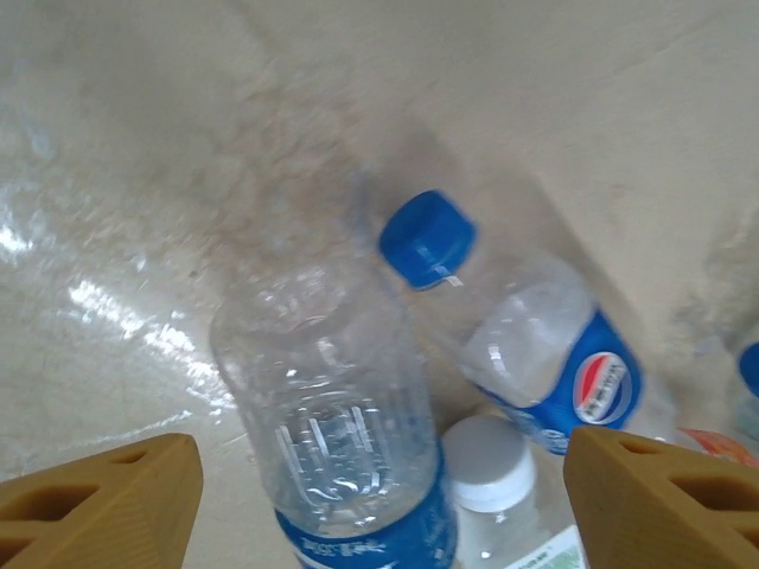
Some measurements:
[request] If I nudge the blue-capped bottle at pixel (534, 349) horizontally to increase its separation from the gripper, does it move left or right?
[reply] right
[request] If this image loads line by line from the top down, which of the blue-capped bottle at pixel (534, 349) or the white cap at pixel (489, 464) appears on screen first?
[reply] the blue-capped bottle
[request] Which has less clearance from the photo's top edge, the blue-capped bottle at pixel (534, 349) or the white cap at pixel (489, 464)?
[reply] the blue-capped bottle
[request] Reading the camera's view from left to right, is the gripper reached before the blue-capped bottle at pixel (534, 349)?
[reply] yes
